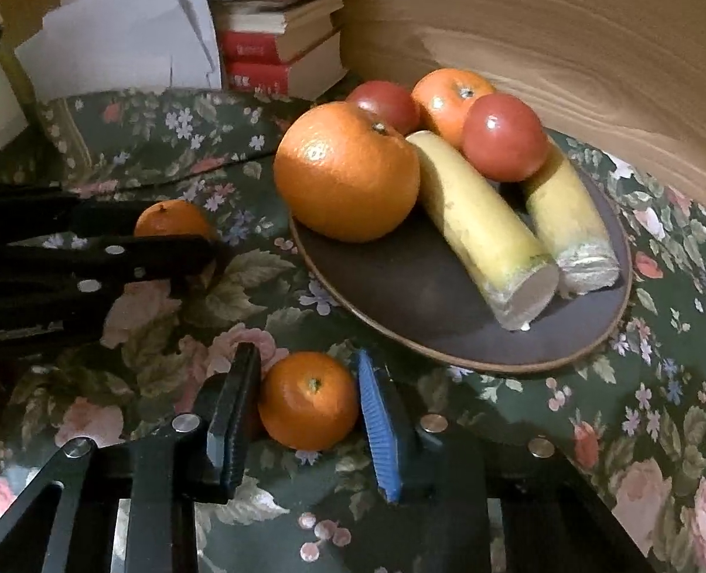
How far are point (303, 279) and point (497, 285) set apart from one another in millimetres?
87

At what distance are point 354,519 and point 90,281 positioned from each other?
0.383 ft

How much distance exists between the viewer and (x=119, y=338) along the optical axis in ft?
0.465

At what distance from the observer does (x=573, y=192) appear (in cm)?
15.3

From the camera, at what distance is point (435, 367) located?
0.145 meters

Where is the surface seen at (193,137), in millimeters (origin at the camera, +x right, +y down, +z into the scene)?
(-115, -110, 231)

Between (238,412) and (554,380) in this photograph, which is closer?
(238,412)

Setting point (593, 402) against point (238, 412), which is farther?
point (593, 402)

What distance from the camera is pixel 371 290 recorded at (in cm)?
15.5

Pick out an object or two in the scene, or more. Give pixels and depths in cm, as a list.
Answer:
- mandarin (309, 401): 10.4 cm
- fruit plate (410, 290): 16.0 cm

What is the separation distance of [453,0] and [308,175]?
0.235 metres

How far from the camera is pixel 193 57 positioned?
9.16 inches

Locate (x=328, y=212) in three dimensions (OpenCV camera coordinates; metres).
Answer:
(-0.010, -0.030, 0.144)

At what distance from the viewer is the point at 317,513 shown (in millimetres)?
108

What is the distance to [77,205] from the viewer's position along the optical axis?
0.428 ft

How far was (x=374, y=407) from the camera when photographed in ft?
0.312

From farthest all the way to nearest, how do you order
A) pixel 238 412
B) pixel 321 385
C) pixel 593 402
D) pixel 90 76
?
1. pixel 90 76
2. pixel 593 402
3. pixel 321 385
4. pixel 238 412

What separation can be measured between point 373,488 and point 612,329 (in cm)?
12.1
